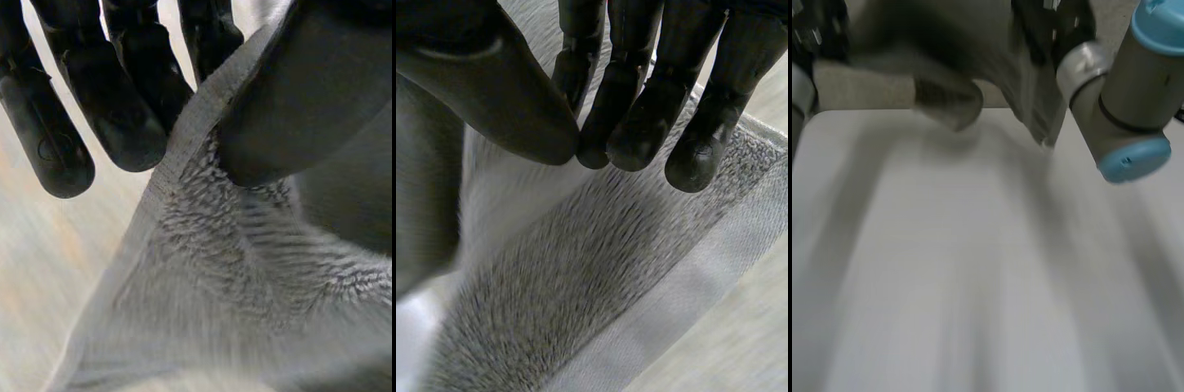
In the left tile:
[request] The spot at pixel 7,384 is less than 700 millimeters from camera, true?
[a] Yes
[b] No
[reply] a
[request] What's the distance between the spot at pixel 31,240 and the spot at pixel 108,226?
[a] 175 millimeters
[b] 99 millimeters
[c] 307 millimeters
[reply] b
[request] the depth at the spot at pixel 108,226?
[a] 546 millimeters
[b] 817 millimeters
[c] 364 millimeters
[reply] a
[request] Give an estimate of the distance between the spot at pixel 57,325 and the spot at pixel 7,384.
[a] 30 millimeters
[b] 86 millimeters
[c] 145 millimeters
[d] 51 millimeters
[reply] b
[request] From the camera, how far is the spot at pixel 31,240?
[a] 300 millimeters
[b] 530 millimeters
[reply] b
